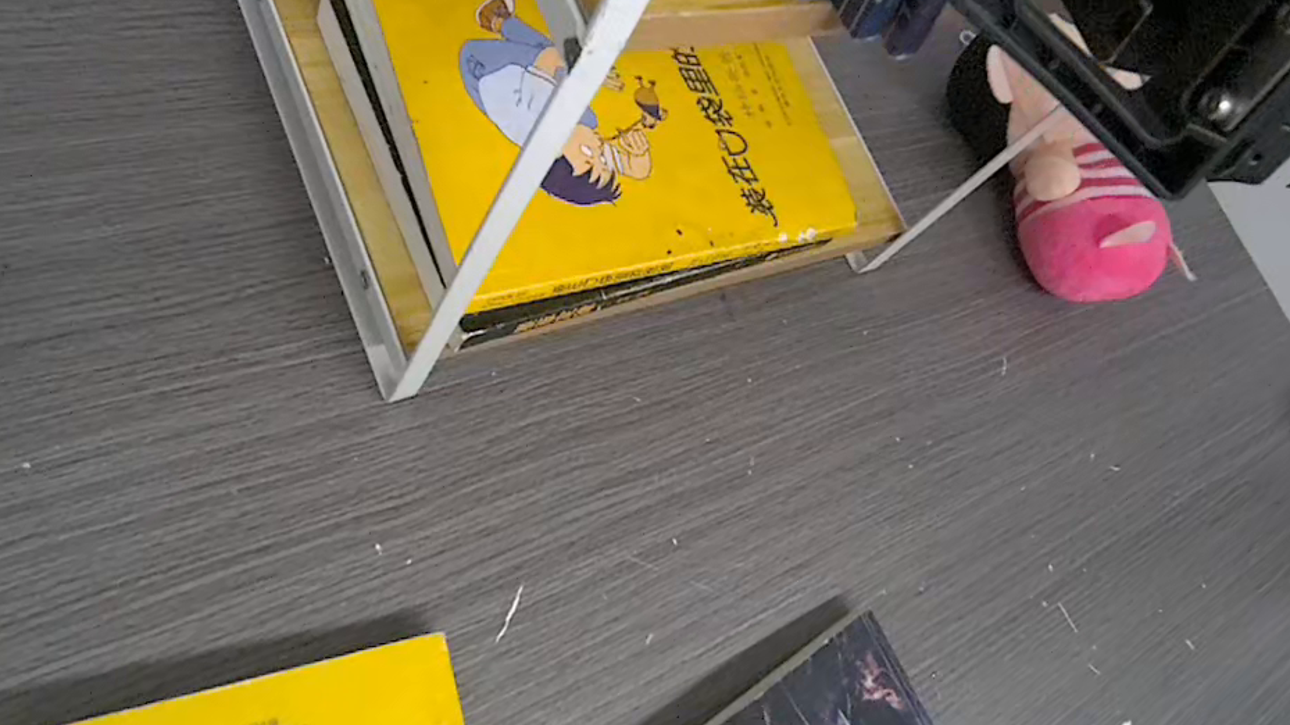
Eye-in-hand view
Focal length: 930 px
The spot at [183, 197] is 0.0 cm above the table.
